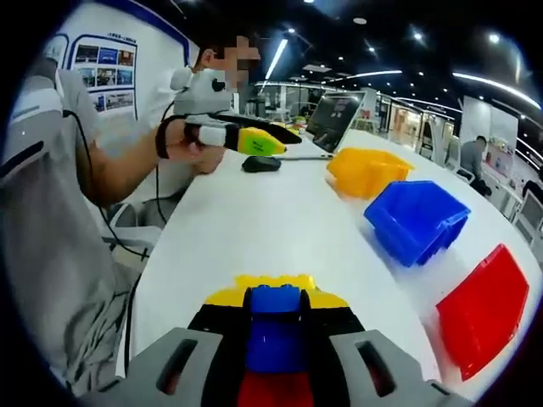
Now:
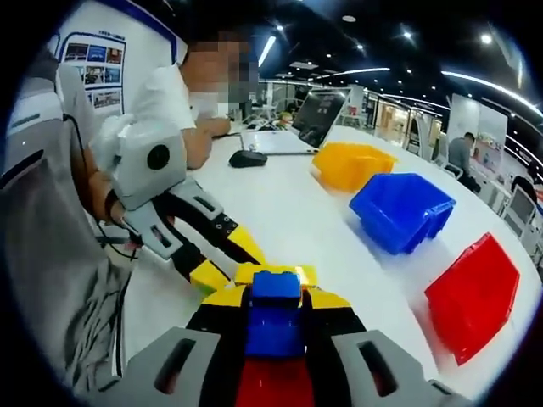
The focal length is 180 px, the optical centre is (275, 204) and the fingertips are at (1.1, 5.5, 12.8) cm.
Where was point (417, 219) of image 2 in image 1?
[431, 230]
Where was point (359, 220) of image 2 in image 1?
[373, 229]
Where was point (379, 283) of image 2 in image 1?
[391, 295]
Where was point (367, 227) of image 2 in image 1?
[382, 238]
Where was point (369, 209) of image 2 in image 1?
[384, 219]
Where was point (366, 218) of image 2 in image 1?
[381, 228]
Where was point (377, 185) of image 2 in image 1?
[392, 193]
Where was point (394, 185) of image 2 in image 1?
[409, 193]
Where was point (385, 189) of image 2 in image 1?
[400, 198]
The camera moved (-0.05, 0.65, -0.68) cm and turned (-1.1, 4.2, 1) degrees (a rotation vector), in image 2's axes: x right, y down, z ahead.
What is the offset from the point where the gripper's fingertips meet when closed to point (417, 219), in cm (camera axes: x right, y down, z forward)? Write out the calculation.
Match in image 1: (431, 230)
Lens distortion: too large to triangulate
Depth: about 16.8 cm
Right of the camera: about 17.3 cm
Down from the camera: about 1.8 cm
From the fingertips = (right, down, depth) - fingertips = (17.3, 1.8, 16.8) - (1.1, 5.5, 12.8) = (16.2, -3.7, 4.0) cm
Would closing now pinch that exact spot? no
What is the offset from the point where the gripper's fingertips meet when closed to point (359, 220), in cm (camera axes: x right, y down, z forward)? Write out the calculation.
Match in image 1: (373, 229)
Lens distortion: too large to triangulate
Depth: about 27.2 cm
Right of the camera: about 13.9 cm
Down from the camera: about 2.6 cm
From the fingertips = (right, down, depth) - fingertips = (13.9, 2.6, 27.2) - (1.1, 5.5, 12.8) = (12.8, -2.9, 14.4) cm
Would closing now pinch that exact spot? no
